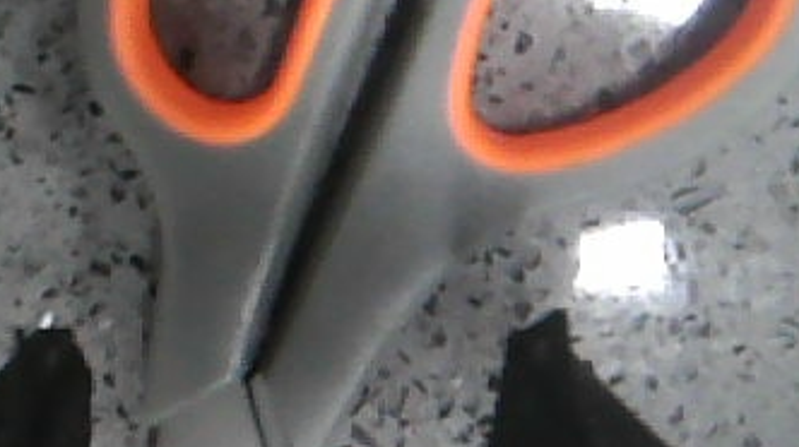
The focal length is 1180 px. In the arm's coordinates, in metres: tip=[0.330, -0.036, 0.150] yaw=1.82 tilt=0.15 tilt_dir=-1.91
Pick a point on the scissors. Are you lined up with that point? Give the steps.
Scissors: at (323, 195)
Going straight down, the gripper lands at: (314, 309)
Offset right in the picture: about 0.000 m
Offset up in the picture: about 0.013 m
Picture right, in the arm's axes = (cos(yaw), sin(yaw)) = (cos(1.82), sin(1.82)) = (-0.247, 0.969)
Picture up, in the arm's axes = (-sin(yaw), cos(yaw)) = (-0.969, -0.247)
Move = offset right * picture right + offset up * picture up = 0.000 * (-0.247, 0.969) + 0.013 * (-0.969, -0.247) = (-0.013, -0.003) m
Goal = tip + move = (0.330, -0.036) + (-0.013, -0.003) = (0.317, -0.039) m
Distance to move = sqrt((-0.013)^2 + (-0.003)^2) = 0.013 m
Lined up (within 0.02 m)? 0.013 < 0.02, so yes
